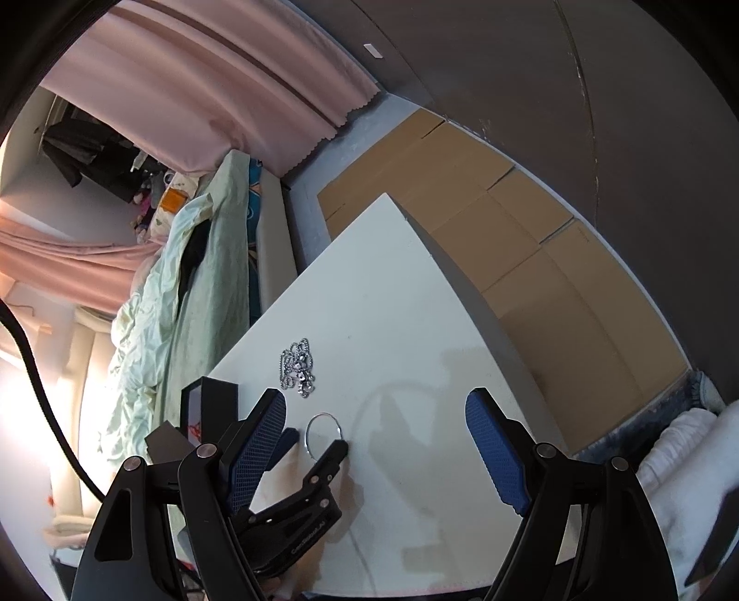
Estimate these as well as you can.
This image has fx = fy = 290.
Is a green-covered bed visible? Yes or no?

Yes.

